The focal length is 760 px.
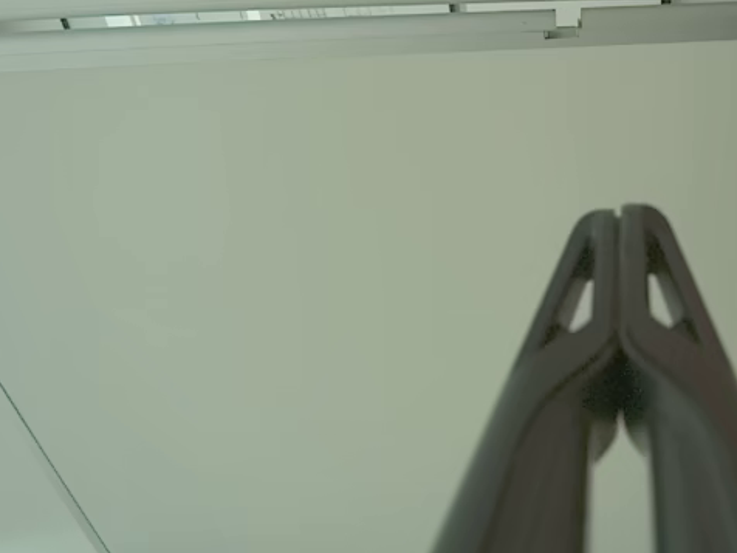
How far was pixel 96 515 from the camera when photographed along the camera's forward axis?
4.004ft

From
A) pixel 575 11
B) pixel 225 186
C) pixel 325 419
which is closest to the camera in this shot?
pixel 575 11

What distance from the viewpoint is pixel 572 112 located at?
0.767 metres

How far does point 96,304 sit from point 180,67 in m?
0.317

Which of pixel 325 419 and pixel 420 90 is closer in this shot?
pixel 420 90

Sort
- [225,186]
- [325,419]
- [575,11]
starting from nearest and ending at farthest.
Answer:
[575,11] → [225,186] → [325,419]

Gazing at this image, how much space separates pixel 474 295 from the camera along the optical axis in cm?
92.0

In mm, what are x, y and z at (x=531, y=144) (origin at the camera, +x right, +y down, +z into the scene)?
(168, -136, 796)

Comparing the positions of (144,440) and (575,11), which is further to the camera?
(144,440)

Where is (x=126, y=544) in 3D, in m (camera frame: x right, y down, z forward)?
(-0.319, 0.367, 1.256)

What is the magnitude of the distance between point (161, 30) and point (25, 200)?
250 mm

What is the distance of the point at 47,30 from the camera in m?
0.785

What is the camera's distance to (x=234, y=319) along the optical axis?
3.185 ft

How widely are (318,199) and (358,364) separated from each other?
0.240 meters

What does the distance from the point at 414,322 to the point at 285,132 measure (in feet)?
0.919

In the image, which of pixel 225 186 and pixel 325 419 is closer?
pixel 225 186

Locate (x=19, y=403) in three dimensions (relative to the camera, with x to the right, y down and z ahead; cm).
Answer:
(-39.9, 14.4, 108.5)

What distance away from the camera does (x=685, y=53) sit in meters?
0.708

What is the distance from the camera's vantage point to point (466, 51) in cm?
73.6

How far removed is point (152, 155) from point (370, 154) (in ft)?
0.701

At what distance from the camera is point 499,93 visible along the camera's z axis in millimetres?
761

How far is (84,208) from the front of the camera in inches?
35.30

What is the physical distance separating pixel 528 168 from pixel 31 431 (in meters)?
0.705
